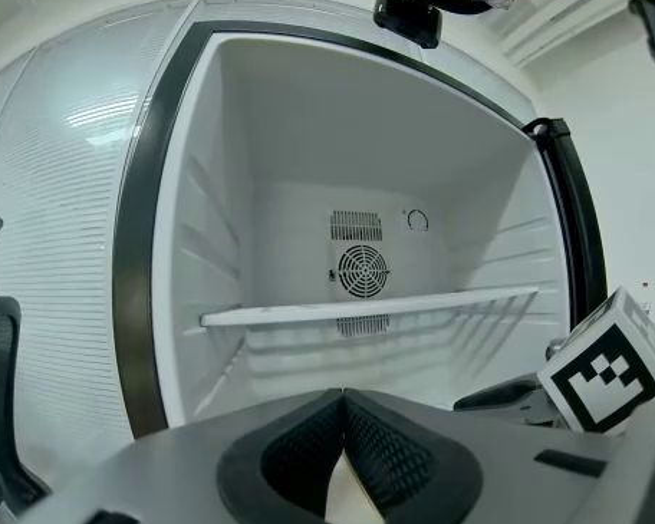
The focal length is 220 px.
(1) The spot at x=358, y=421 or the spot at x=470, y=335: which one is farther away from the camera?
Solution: the spot at x=470, y=335
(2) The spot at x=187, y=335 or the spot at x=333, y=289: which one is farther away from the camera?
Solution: the spot at x=333, y=289
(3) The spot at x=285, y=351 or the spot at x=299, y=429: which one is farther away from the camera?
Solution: the spot at x=285, y=351
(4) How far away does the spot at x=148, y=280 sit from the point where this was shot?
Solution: about 80 millimeters
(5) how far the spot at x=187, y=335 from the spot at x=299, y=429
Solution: about 70 millimeters
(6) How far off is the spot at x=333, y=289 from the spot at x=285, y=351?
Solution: about 112 millimeters
